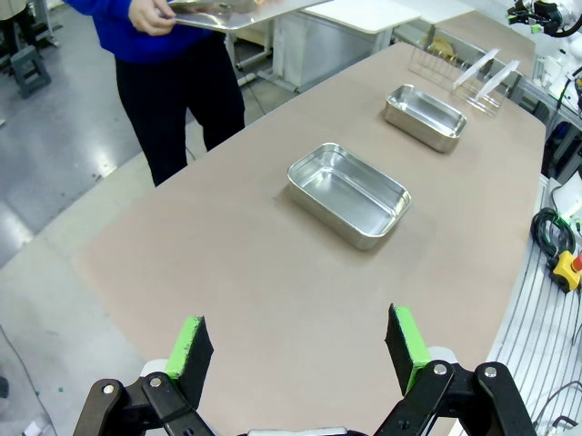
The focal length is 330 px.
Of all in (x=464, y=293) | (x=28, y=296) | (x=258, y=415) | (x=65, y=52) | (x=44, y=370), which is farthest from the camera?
(x=65, y=52)

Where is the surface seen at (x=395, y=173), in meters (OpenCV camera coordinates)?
(0.200, -0.095, 0.613)

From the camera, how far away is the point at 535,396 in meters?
0.482

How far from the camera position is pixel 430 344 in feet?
1.383

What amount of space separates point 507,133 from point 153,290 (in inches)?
36.80

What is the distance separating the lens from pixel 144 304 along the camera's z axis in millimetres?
422

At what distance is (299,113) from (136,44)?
41.6cm

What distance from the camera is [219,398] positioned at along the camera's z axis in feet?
1.184

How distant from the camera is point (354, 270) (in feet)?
1.585

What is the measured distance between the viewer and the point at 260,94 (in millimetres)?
2243

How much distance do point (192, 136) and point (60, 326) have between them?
131.2 centimetres

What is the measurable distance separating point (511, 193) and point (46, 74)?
3531mm

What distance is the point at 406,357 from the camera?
0.354 feet

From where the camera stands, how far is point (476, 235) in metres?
0.545

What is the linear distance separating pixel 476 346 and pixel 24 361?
168.1 cm

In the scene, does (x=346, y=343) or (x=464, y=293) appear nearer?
(x=346, y=343)

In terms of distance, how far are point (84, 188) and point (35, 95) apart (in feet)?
5.159

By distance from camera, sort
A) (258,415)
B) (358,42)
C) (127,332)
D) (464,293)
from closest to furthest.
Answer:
(258,415), (127,332), (464,293), (358,42)

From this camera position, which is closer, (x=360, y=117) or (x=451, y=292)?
(x=451, y=292)

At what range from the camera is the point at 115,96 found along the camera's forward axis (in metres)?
2.154

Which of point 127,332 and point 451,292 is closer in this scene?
point 127,332

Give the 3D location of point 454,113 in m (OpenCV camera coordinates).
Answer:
(0.383, -0.258, 0.686)

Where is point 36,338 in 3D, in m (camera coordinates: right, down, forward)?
(-1.170, 0.528, 1.123)
